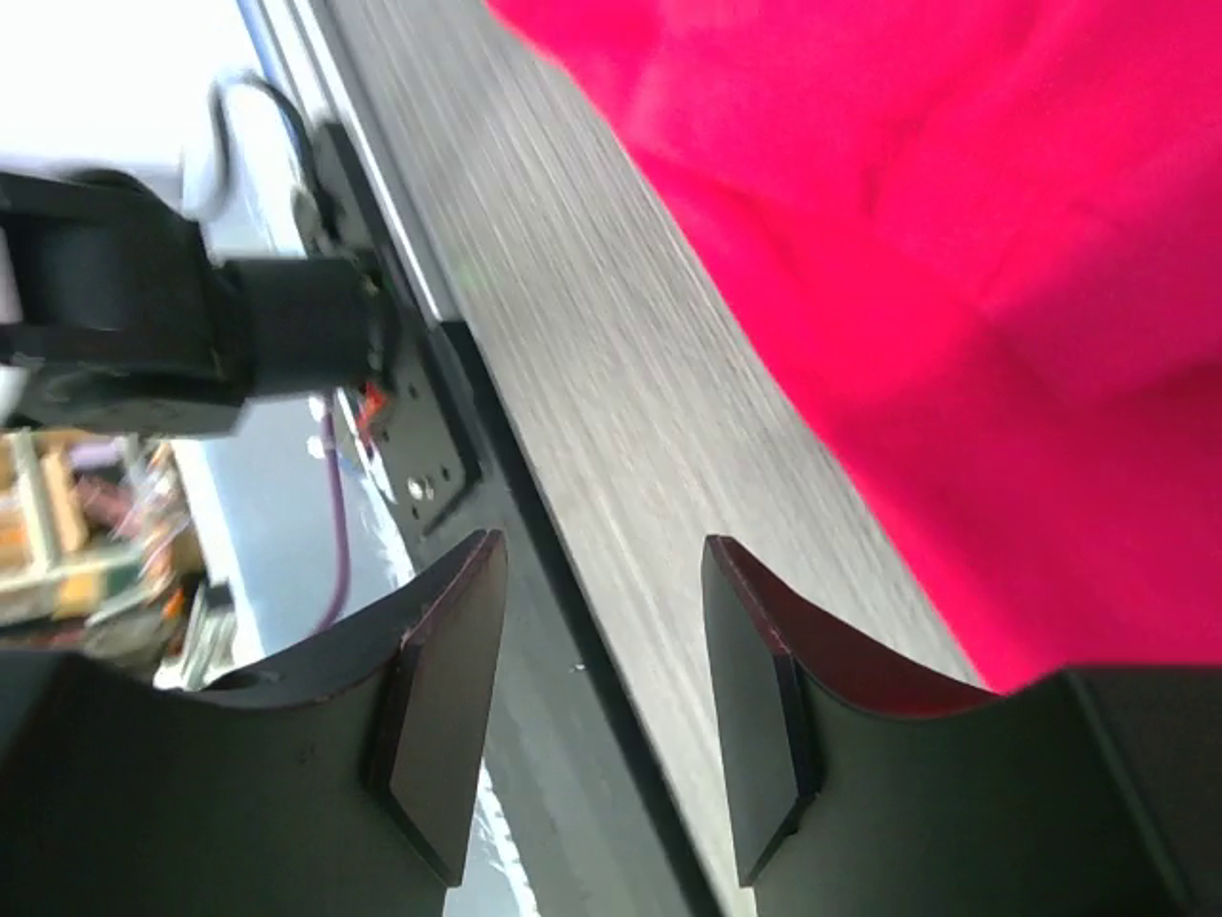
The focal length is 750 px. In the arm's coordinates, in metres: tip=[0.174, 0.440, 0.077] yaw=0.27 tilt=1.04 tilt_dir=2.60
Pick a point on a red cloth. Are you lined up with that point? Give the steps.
Red cloth: pixel (948, 205)
Going straight down, the gripper lands at: (785, 499)
Gap right in the picture ≈ 0.040 m
Gap up in the picture ≈ 0.066 m
Picture right, in the arm's axes = (cos(yaw), sin(yaw)) = (cos(0.27), sin(0.27)) = (0.964, 0.267)
Picture up, in the arm's axes = (-sin(yaw), cos(yaw)) = (-0.267, 0.964)
Move = gap right × picture right + gap up × picture up = 0.040 × (0.964, 0.267) + 0.066 × (-0.267, 0.964) = (0.021, 0.074) m
New position = tip + move = (0.174, 0.440) + (0.021, 0.074) = (0.195, 0.514) m
Distance to move = √(0.021² + 0.074²) = 0.077 m
Lined up (within 0.02 m)? 0.077 ≥ 0.02, so no
